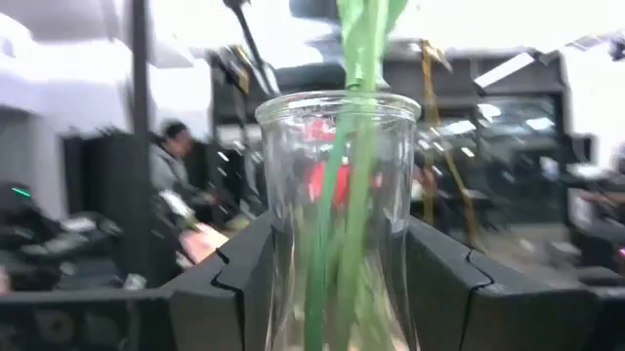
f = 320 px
Where along the depth axis is the spot at <569, 70>, counting from the camera?
(a) 2.92m
(b) 1.24m
(c) 1.90m
(d) 4.47m
(d)
Where along the depth axis is the spot at <280, 160>, counting from the camera?
(a) 0.05m
(b) 0.09m
(c) 0.15m
(d) 0.24m
(b)
Where along the depth axis is the spot at <533, 221>, counting from the camera?
(a) 2.35m
(b) 7.84m
(c) 1.28m
(d) 4.29m
(d)
Where along the depth axis is the spot at <529, 102>, counting from the camera?
(a) 4.63m
(b) 9.02m
(a)
Where along the depth axis is the spot at <547, 260>, counting from the camera?
(a) 6.62m
(b) 3.37m
(c) 25.56m
(d) 13.00m
(b)
Where along the depth axis is the spot at <573, 165>, counting from the camera?
(a) 6.69m
(b) 3.48m
(c) 1.81m
(b)
